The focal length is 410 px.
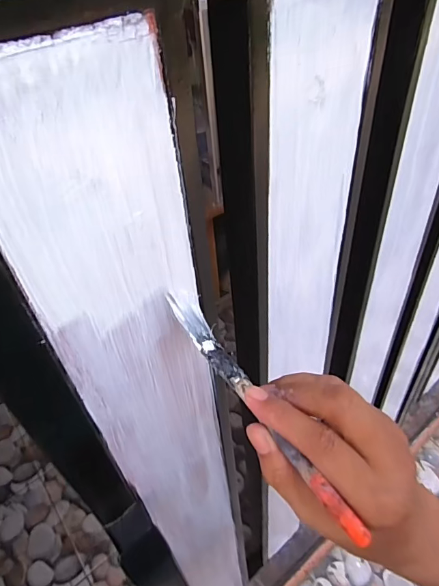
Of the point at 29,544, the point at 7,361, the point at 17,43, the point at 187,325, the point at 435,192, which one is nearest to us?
the point at 17,43

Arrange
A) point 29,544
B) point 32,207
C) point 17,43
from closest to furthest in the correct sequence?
1. point 17,43
2. point 32,207
3. point 29,544

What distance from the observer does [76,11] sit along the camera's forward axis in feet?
0.491

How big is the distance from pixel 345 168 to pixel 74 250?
227 mm

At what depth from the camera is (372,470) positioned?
21.6cm

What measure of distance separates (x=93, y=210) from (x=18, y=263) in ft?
0.135

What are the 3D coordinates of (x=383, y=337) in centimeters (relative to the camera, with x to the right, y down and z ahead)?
(24.8, 6.8, 62.4)

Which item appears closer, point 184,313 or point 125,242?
point 125,242

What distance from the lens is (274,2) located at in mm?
205

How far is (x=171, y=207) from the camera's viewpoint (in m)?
0.227

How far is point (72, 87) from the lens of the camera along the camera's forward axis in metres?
0.163

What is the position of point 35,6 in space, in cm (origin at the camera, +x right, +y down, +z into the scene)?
(-6.4, -9.9, 14.0)

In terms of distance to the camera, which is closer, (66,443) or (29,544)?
(66,443)

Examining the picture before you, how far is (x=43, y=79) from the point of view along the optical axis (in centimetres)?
15.5

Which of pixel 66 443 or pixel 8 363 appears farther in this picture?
pixel 66 443

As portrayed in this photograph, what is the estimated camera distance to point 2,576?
1.295m

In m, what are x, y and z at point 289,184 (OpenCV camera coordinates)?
(0.049, -0.076, 0.288)

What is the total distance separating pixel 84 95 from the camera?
167mm

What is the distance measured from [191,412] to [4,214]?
23.6 centimetres

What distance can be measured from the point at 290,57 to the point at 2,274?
7.51 inches

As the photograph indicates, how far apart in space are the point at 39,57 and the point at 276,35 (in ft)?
0.416

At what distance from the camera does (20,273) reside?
7.38 inches

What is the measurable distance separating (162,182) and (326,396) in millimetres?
144
